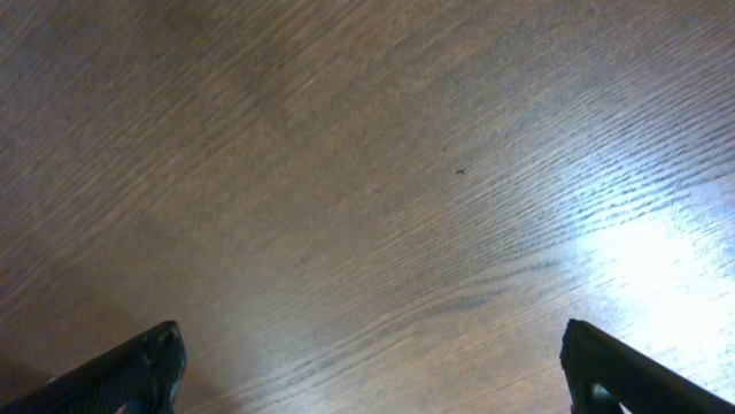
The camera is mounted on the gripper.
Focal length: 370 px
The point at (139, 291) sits 249 mm from the camera.
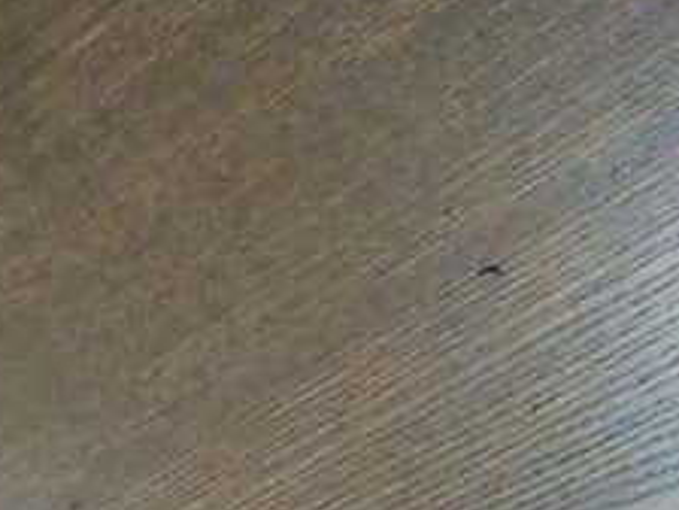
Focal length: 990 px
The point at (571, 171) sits 206 mm from the camera.
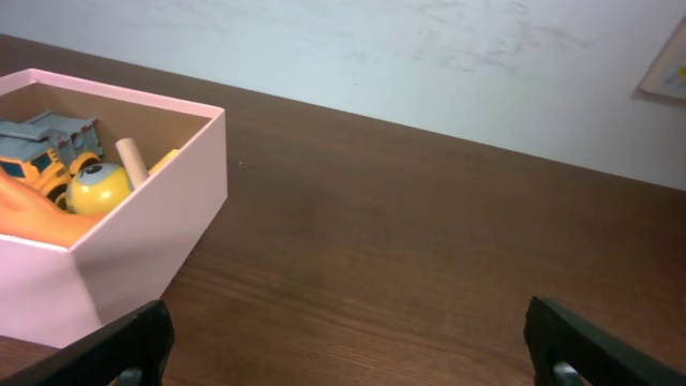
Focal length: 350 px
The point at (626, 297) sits 351 mm from the camera.
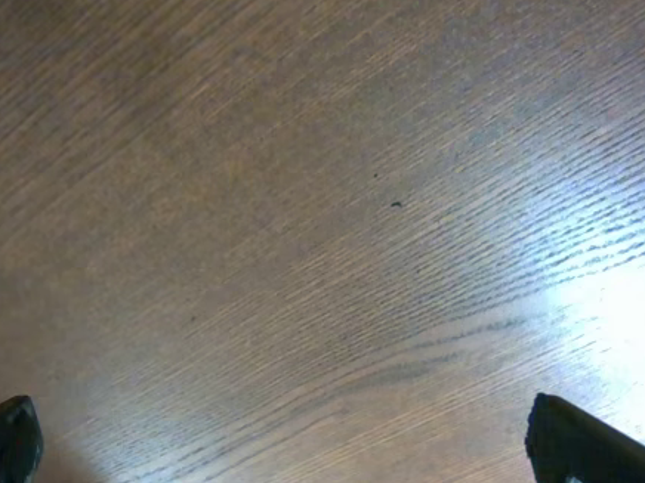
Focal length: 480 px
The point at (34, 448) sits 90 mm from the camera.
